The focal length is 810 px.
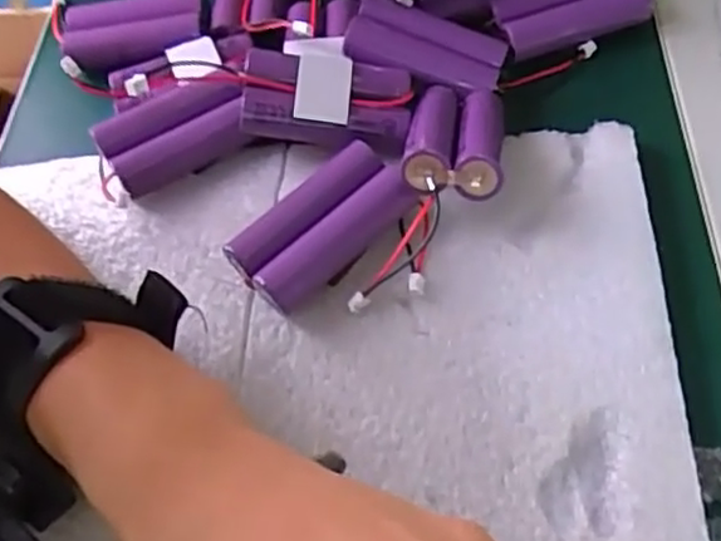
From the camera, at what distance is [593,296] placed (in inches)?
10.89

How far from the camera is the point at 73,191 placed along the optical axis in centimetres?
34.2

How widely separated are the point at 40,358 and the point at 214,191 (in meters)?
0.12

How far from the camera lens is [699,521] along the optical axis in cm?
23.4

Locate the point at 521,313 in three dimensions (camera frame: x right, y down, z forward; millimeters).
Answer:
(57, 15, 279)

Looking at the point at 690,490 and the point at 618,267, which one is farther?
the point at 618,267

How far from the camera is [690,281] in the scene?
28.0 centimetres

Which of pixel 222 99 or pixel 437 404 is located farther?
pixel 222 99

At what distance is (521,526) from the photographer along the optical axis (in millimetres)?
241

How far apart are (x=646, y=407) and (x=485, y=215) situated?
0.304ft

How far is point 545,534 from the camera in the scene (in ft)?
0.78

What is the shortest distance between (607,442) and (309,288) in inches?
4.54

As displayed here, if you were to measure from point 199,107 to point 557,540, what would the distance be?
21.4cm

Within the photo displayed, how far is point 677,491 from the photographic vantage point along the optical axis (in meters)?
0.24

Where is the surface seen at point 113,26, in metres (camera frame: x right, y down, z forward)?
(-0.116, -0.116, 0.387)

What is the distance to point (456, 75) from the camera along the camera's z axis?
33.4 cm

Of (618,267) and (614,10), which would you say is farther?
(614,10)

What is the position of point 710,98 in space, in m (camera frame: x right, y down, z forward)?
(0.151, -0.074, 0.337)

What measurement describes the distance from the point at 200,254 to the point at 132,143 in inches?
2.10

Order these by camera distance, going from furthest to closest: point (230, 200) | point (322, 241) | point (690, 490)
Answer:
point (230, 200), point (322, 241), point (690, 490)

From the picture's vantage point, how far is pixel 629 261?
0.917 feet

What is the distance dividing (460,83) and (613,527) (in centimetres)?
18.6

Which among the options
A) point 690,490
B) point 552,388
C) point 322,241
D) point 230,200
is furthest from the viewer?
point 230,200
